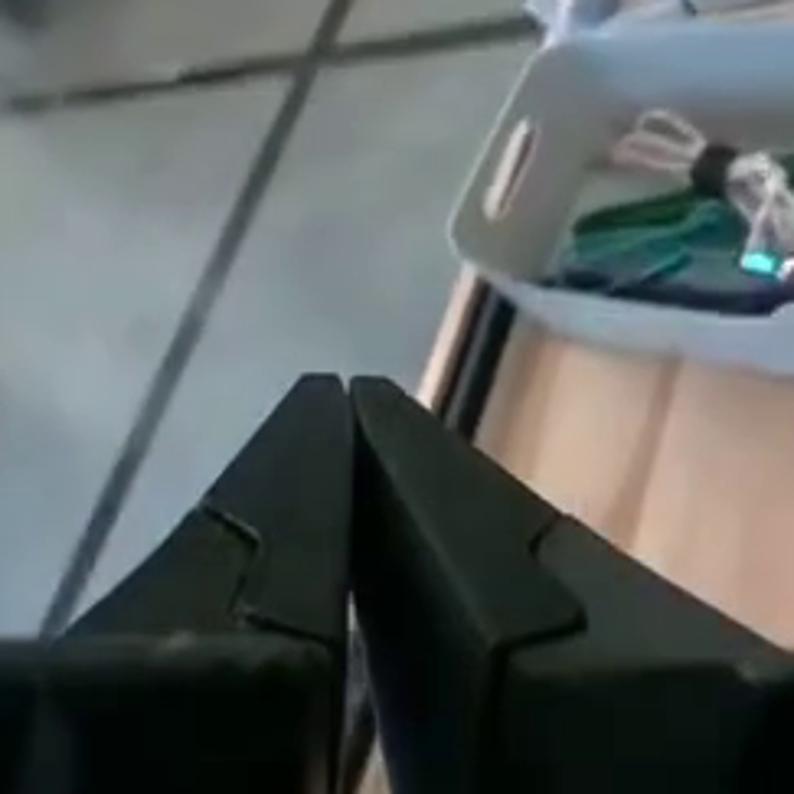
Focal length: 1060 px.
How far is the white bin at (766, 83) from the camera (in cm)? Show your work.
Actual span ≈ 15.5 cm
Edges: (702, 24), (702, 357)
Span in the image = 357 - 24 = 333 px
Depth = focal length * actual span / span in the image = 1060 * 15.5 / 333 = 49.3 cm
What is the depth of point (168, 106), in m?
2.856
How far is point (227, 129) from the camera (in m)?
2.617
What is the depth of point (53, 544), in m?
2.152
